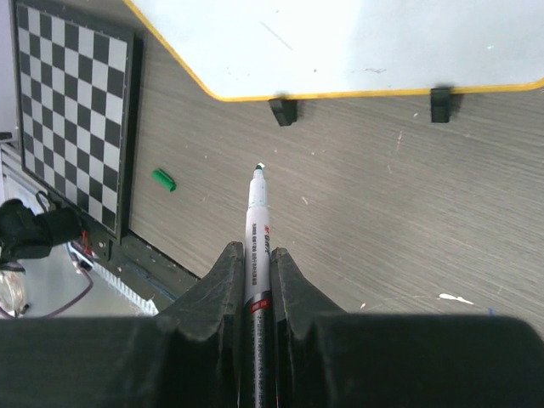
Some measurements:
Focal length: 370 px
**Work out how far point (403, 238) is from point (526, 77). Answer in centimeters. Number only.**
15.9

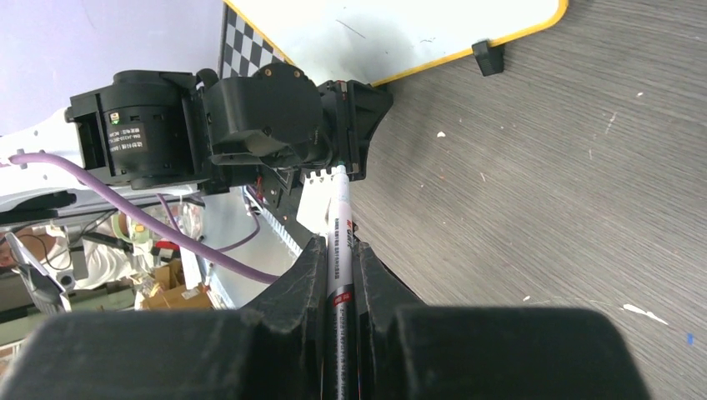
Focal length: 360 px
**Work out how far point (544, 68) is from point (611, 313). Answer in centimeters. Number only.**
21.0

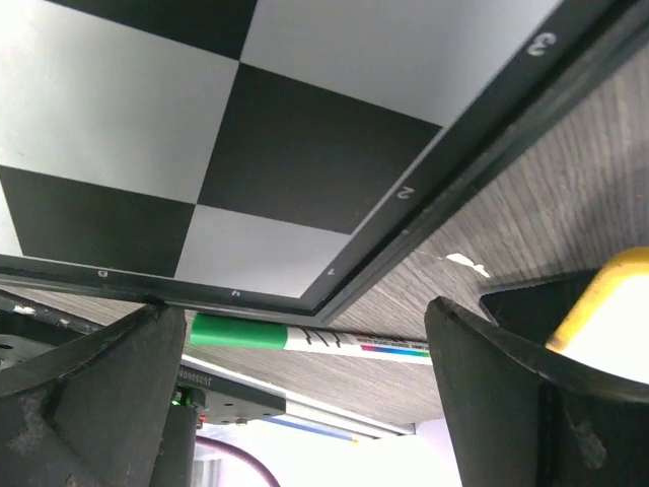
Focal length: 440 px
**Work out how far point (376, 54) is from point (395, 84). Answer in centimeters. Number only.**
0.6

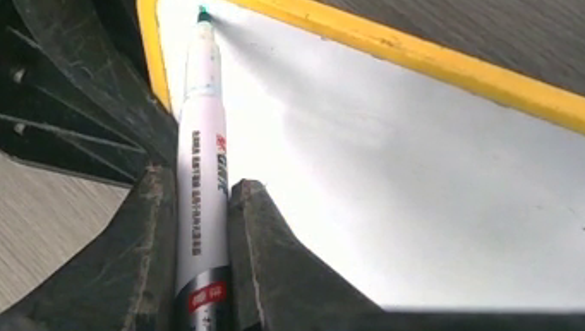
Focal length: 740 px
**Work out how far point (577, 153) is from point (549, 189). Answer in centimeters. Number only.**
1.4

